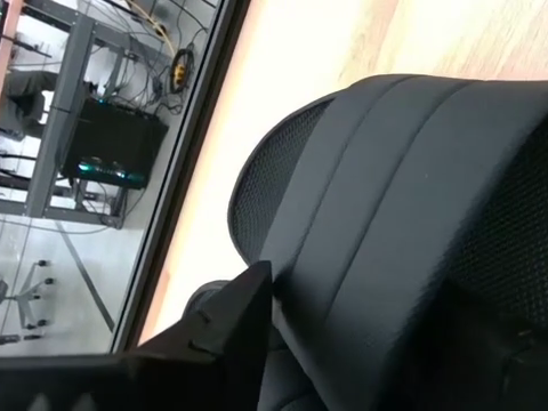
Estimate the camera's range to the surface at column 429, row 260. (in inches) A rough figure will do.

3 in.

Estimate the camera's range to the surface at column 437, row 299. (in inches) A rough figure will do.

3 in.

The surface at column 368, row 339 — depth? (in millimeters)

81 mm.

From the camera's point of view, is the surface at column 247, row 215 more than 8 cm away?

Yes.

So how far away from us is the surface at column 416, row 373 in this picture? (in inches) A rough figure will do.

3 in.

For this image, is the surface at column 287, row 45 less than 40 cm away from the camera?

Yes.

